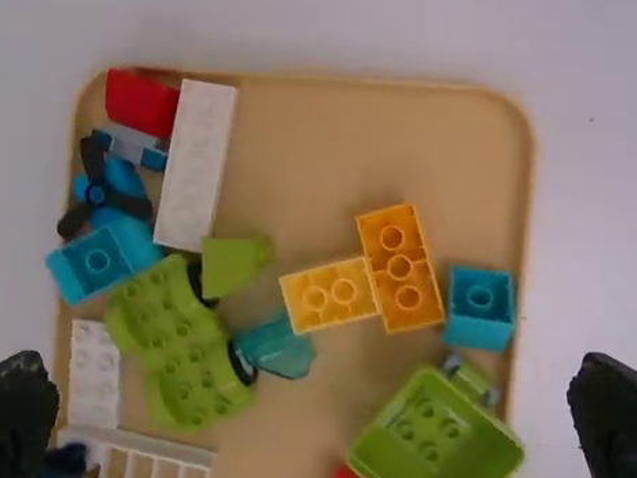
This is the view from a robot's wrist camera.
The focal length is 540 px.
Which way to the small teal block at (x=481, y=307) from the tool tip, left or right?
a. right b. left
a.
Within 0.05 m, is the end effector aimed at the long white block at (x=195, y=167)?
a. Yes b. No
b.
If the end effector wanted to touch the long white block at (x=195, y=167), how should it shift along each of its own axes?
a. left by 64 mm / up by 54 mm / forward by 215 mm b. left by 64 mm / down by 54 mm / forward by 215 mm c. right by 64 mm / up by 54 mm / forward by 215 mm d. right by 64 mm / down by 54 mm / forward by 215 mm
b.
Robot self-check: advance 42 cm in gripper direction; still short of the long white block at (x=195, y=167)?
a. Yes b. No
b.
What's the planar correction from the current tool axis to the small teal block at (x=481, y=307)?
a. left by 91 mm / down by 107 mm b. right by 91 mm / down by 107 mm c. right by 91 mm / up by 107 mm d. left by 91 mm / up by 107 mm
b.
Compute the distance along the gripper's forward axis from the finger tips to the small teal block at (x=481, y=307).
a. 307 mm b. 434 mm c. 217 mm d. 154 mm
d.
